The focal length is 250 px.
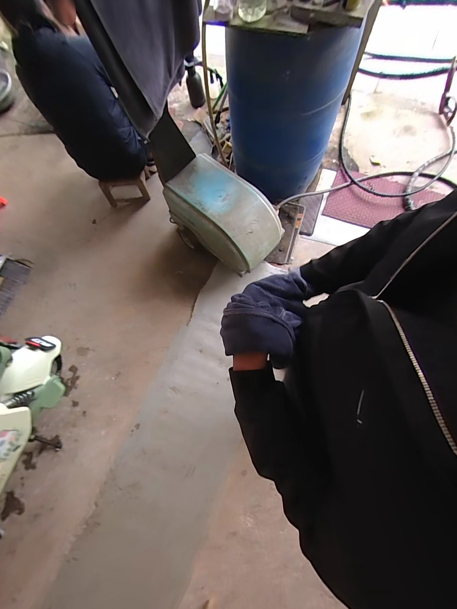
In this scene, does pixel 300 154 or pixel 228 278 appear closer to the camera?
pixel 300 154

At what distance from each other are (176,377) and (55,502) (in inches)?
36.57

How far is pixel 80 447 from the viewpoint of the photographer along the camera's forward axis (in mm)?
1445

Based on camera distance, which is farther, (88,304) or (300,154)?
(88,304)

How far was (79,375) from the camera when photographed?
5.144ft

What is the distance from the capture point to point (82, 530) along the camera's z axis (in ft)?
4.391

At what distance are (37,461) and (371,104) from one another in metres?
3.086

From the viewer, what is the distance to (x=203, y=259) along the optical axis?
160.1 centimetres

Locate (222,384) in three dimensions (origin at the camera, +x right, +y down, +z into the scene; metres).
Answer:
(-0.033, 0.473, 1.488)

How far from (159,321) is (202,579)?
1.356 metres

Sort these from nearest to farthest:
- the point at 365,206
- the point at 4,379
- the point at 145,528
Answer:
the point at 4,379 → the point at 145,528 → the point at 365,206

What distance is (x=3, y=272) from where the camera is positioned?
173.8cm

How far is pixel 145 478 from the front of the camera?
1385mm

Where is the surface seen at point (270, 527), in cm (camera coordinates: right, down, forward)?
(21.6, 114.6, 129.2)

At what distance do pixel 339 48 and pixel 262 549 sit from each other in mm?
2141

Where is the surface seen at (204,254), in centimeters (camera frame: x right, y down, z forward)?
(-15.2, -31.7, 158.6)

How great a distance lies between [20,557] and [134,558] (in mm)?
600

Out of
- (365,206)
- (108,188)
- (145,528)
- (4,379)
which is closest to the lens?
(4,379)

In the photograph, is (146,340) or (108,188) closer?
(146,340)

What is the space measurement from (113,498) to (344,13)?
2231 mm

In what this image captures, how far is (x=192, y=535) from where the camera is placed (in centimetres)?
131.4

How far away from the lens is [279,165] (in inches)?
52.91

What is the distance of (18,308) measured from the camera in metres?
1.633
